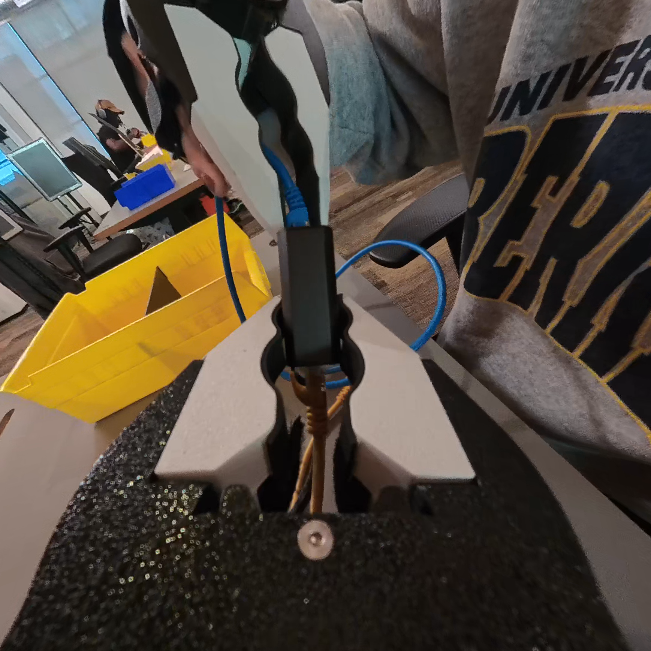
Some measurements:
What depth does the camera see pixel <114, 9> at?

6.1 inches

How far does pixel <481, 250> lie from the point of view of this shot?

10.4 inches

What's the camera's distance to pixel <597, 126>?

6.6 inches

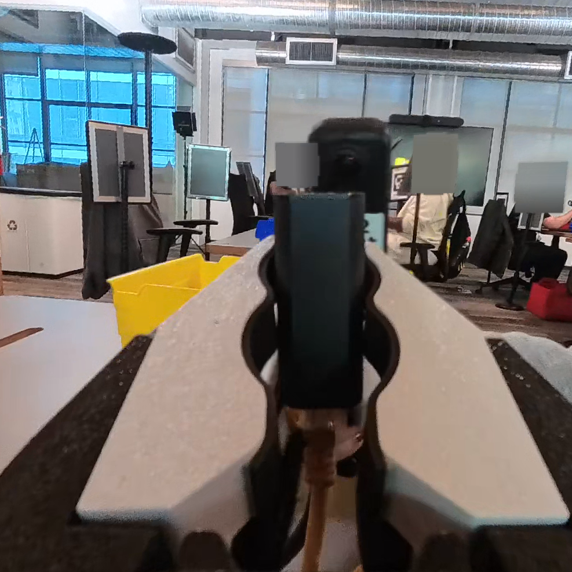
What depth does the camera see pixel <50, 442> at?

2.9 inches

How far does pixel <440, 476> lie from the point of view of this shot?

2.6 inches

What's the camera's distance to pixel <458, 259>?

142.5 inches

